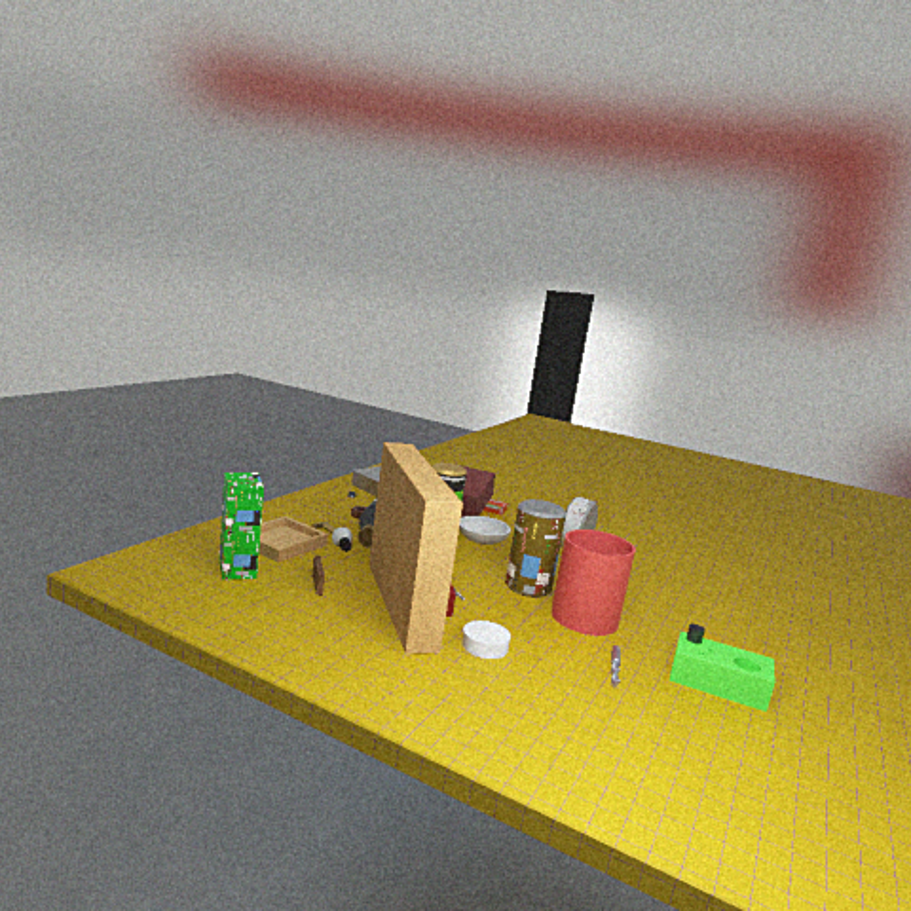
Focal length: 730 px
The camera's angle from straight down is 75 degrees.
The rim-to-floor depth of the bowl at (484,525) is 1.9 centimetres.
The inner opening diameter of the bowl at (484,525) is 7.7 centimetres.
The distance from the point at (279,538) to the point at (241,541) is 14.7 centimetres.
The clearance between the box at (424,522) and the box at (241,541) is 15.6 centimetres.
